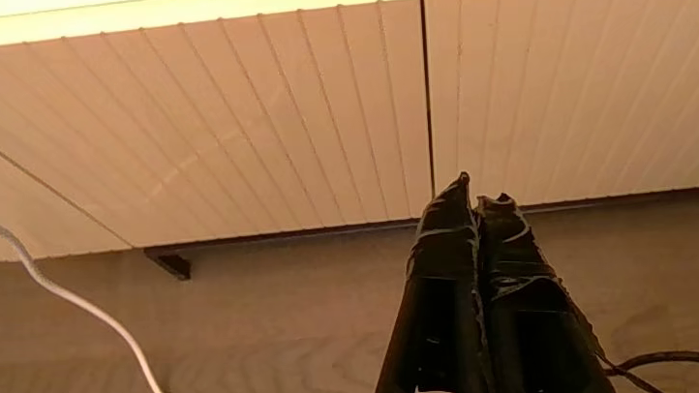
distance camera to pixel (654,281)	70.7 centimeters.
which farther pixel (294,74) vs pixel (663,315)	Pixel (663,315).
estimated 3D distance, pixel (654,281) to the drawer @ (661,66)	36.2 centimeters.
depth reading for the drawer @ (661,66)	43.2 centimeters.
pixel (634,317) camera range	69.4 centimeters.
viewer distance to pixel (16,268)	93.0 centimeters.
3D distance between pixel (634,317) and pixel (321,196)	38.9 centimeters.
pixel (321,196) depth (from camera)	59.7 centimeters.
